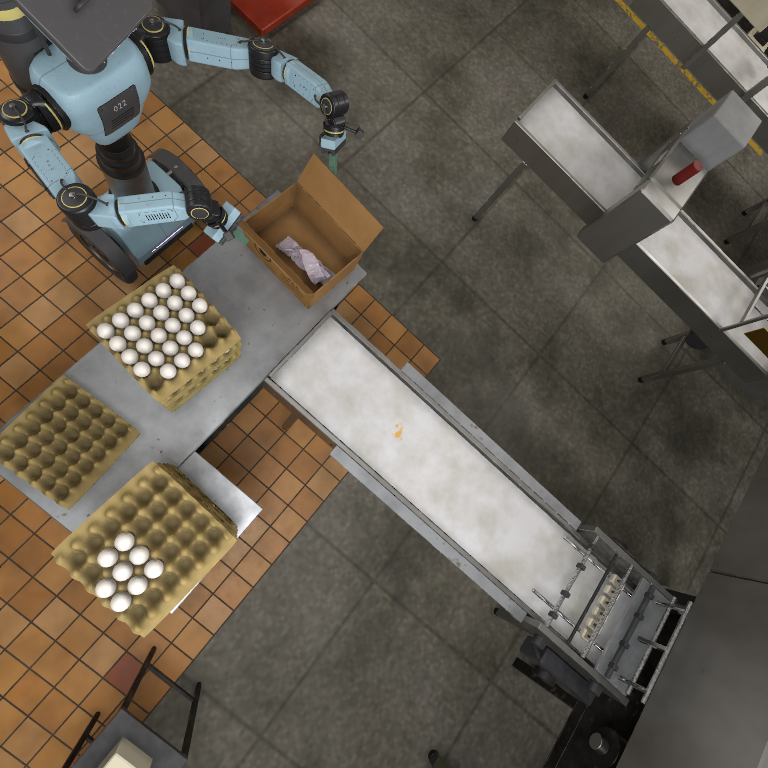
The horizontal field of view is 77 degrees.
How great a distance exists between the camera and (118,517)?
46.27 inches

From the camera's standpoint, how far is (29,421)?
4.792 ft

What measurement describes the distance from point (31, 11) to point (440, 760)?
295.5 centimetres

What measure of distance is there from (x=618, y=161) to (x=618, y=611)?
2108 mm

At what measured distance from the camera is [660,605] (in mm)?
1857

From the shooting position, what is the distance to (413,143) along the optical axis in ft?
9.53

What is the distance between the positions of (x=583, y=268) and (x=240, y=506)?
258.1 cm

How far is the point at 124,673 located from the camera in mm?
2018

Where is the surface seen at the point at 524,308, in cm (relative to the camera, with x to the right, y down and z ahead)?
(85.2, -45.8, 291.4)

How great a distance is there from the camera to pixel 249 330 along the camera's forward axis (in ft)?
5.66

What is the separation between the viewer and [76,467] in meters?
1.47

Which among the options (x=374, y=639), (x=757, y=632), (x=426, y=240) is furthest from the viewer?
(x=426, y=240)

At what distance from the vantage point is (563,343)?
116.04 inches

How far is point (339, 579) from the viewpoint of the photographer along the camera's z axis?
7.642 feet

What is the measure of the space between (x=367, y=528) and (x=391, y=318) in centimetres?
112.0

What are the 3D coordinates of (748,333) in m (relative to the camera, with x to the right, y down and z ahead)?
(1.748, -0.242, 2.305)

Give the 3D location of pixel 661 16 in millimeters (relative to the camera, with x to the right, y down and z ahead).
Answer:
(1593, -2109, 2758)

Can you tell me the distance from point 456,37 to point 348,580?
11.119ft

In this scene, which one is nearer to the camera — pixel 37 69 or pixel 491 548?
pixel 37 69

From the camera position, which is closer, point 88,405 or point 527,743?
point 88,405

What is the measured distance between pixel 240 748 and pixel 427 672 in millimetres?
898

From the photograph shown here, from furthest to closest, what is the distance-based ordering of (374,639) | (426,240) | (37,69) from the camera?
(426,240)
(374,639)
(37,69)

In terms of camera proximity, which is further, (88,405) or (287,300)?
(287,300)
